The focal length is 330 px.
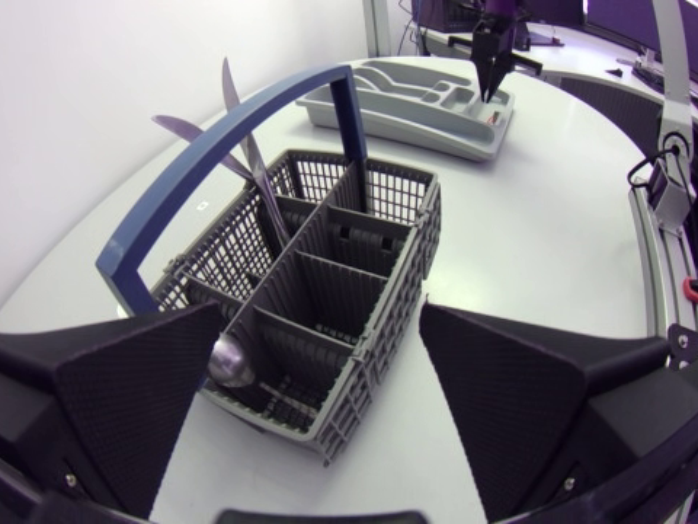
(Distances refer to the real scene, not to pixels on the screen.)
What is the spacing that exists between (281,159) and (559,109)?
0.659m

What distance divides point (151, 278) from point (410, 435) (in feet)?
1.144

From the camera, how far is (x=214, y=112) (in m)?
0.710

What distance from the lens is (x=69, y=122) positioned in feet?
1.311

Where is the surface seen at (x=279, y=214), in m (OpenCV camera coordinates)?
(-0.058, -0.040, 0.273)

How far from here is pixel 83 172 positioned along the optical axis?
18.39 inches

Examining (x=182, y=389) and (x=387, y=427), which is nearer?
(x=182, y=389)

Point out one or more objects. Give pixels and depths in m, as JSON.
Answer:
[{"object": "basket spoon", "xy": [230, 357], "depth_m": 0.171}]

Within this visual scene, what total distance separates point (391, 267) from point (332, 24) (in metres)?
1.109

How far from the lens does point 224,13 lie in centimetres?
59.7

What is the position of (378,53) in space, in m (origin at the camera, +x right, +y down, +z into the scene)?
(0.106, -0.643, 0.875)

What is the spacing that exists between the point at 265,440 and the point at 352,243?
0.590 ft

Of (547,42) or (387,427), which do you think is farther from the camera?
(547,42)

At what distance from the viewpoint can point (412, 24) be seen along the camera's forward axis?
47.10 inches

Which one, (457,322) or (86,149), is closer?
(457,322)

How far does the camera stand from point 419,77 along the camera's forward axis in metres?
0.645

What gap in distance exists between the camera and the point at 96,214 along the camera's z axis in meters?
0.483

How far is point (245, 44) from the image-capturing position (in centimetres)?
69.8
